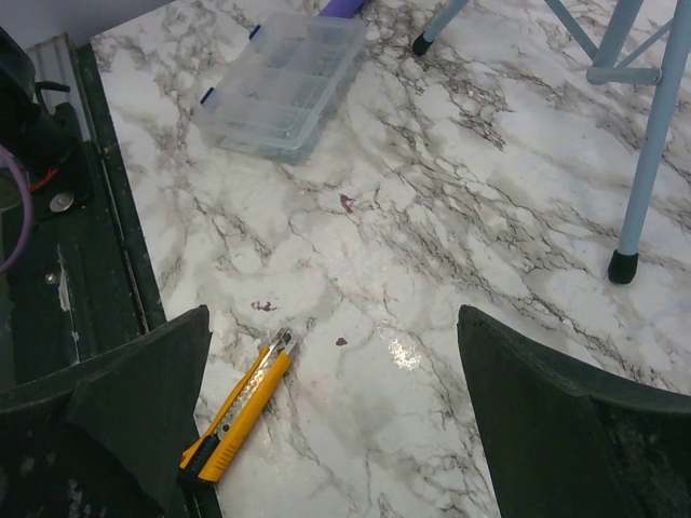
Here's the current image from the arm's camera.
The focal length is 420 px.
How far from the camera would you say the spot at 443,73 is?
around 50 centimetres

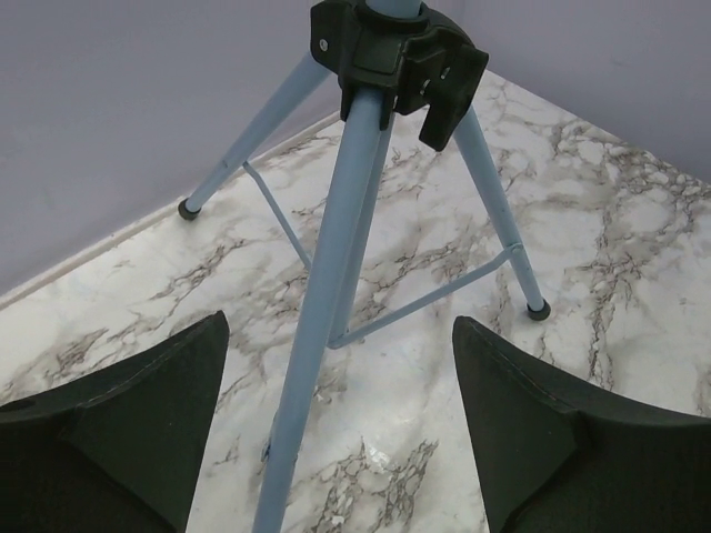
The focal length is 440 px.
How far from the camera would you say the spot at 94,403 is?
around 8 centimetres

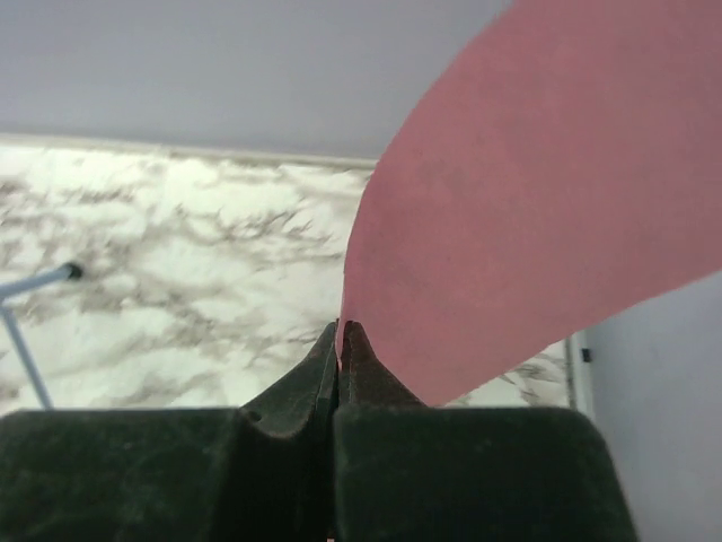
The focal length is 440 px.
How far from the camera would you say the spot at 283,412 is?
around 8 centimetres

